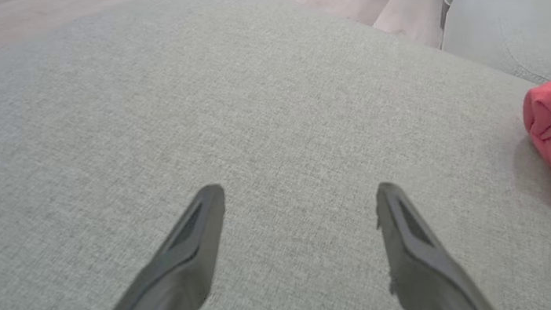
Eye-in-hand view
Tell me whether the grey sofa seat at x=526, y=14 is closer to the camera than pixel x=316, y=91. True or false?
false
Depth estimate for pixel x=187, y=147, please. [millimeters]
About 223 mm.
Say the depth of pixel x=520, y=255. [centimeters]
That's 19.7 cm.
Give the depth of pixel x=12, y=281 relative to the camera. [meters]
0.160 m from the camera.
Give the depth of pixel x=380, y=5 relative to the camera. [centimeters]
178.3 cm, roughly.
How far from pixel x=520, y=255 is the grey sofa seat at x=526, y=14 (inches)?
I get 29.4 in.
